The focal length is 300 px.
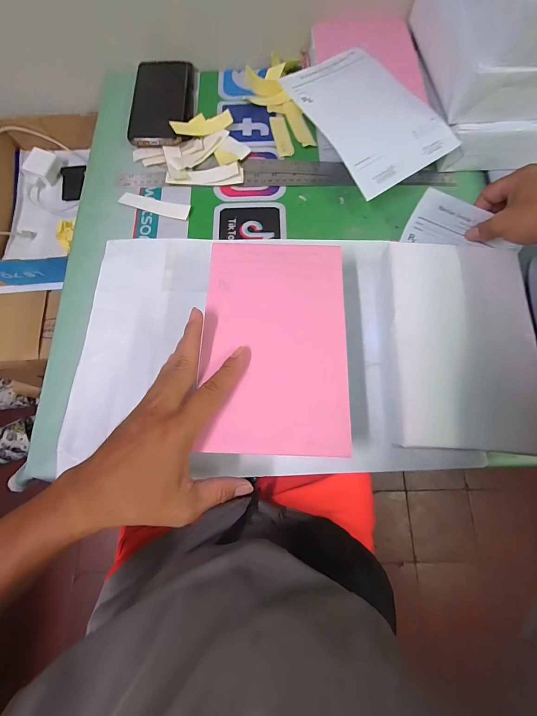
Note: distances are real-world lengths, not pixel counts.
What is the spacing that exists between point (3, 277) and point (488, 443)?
2.360ft

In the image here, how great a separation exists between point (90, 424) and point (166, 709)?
0.23 meters

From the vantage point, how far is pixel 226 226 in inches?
15.73

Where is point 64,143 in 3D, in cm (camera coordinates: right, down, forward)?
(-39.9, -41.8, 59.5)

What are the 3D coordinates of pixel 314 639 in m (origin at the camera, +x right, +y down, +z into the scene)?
(0.037, 0.225, 0.244)

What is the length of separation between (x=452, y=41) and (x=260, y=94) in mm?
256

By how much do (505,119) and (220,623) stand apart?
61.5 centimetres

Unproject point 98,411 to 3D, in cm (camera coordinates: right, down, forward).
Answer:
(-17.6, 5.5, 31.4)

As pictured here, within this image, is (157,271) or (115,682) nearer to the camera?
(115,682)

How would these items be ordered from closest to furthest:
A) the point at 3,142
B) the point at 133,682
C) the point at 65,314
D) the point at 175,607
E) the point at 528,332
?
1. the point at 133,682
2. the point at 175,607
3. the point at 528,332
4. the point at 65,314
5. the point at 3,142

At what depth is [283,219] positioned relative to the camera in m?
0.40

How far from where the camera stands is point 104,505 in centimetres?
21.7

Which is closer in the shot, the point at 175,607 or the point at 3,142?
the point at 175,607

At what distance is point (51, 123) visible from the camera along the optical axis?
563 mm

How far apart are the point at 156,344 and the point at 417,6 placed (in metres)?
0.57

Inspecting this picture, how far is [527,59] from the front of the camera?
32.0 cm

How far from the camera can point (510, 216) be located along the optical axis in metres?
0.30

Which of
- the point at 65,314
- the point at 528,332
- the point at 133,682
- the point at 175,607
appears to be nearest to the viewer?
the point at 133,682

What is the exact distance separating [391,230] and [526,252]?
0.17 meters

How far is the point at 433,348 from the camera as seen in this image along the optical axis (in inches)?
11.63

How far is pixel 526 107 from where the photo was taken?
0.36 m

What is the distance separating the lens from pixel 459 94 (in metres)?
0.35
